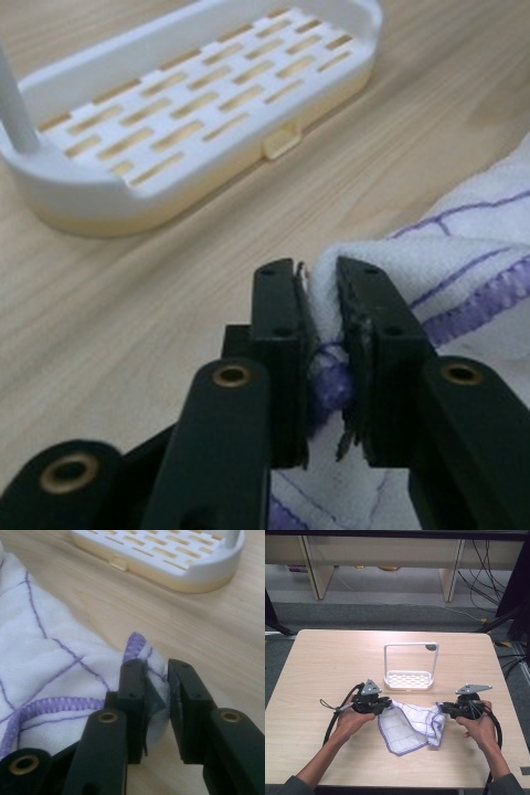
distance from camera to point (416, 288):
3.8 inches
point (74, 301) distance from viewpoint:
5.7 inches
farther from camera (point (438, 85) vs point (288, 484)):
point (438, 85)
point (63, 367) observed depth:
5.2 inches
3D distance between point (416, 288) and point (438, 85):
6.2 inches
